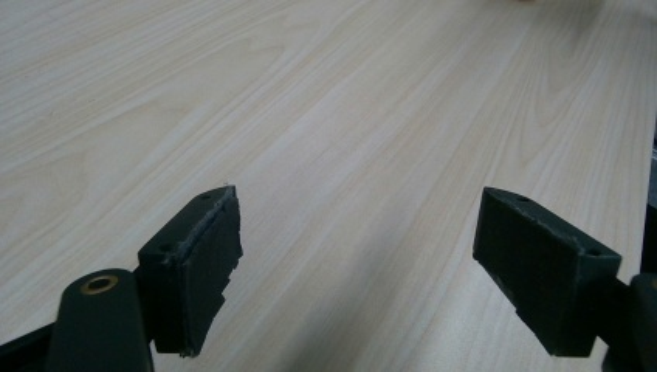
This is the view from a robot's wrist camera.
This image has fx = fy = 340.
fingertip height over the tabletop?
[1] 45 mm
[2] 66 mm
1
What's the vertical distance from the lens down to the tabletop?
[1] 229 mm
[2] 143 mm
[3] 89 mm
2
